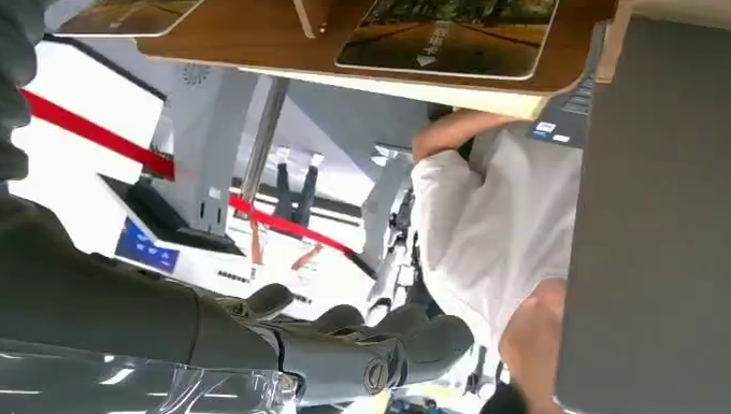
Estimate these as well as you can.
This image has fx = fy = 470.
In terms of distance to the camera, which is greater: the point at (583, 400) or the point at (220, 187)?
the point at (220, 187)
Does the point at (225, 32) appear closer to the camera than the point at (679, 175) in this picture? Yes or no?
yes
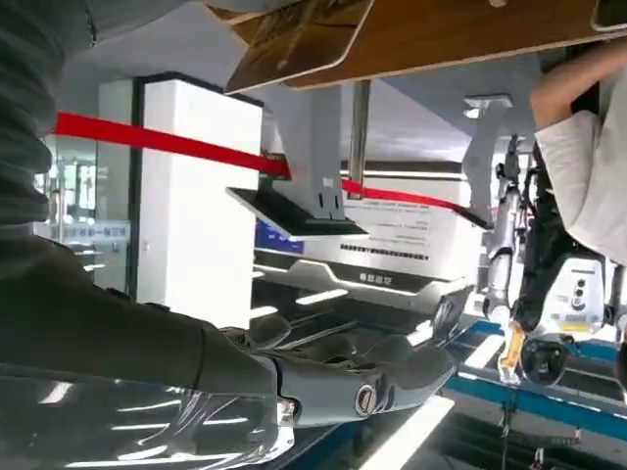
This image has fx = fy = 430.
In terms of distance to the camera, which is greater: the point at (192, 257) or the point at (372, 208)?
the point at (372, 208)
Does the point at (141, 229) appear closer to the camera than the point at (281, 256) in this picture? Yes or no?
yes
